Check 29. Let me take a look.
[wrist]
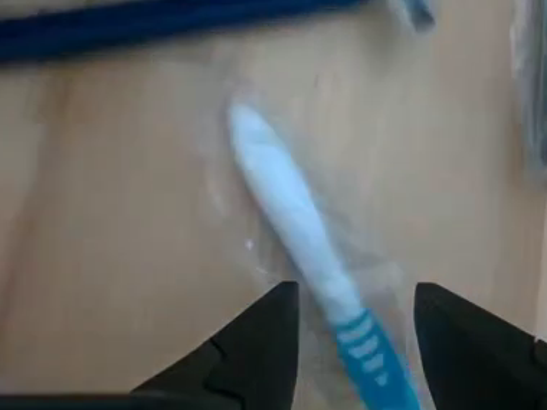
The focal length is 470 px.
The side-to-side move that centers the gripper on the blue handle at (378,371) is 0.4 cm right.
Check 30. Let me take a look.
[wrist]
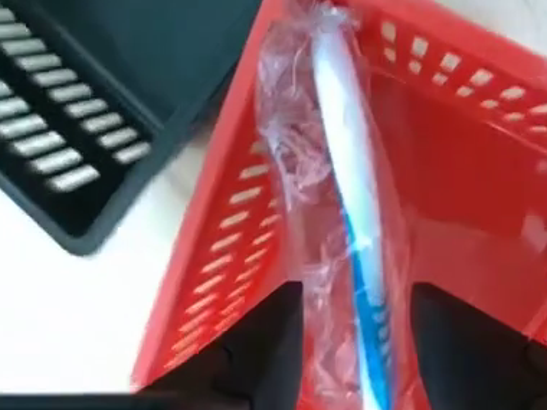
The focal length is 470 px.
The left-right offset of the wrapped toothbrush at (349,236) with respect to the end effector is 0.3 cm left.
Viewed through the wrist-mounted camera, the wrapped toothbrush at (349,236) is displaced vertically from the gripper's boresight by 1.9 cm up.
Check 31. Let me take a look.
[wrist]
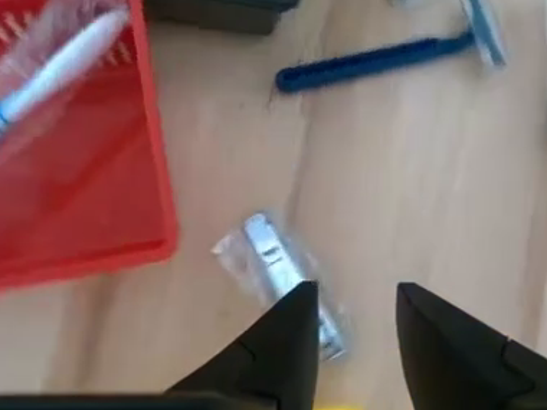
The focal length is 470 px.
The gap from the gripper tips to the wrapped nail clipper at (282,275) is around 11.3 cm.
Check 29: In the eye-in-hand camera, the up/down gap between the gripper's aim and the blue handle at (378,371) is 1.5 cm down.
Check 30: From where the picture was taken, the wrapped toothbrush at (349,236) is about 10.0 cm away.
